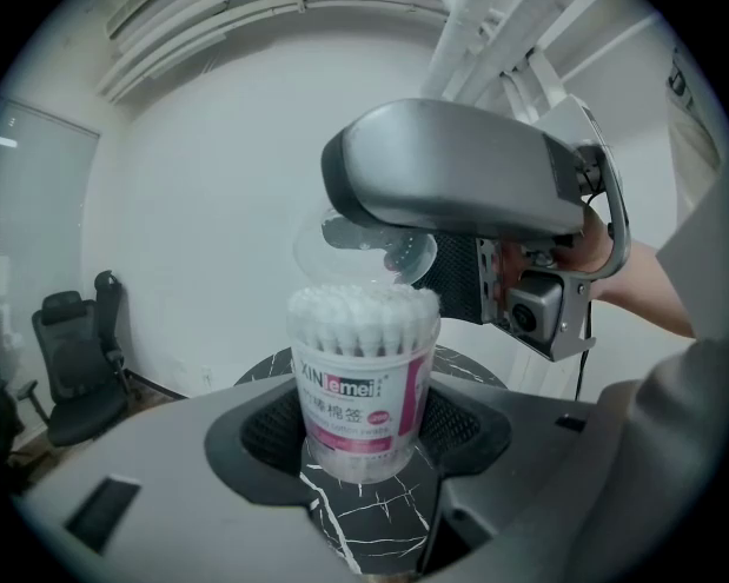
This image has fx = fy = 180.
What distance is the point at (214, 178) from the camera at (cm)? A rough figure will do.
72 centimetres
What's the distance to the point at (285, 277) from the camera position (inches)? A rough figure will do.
33 inches
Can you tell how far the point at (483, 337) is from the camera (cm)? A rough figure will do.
95 centimetres
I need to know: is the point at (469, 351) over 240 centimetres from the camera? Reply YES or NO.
NO
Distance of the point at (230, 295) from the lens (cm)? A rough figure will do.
83 centimetres
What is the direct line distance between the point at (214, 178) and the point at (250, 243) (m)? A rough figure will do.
0.49 metres
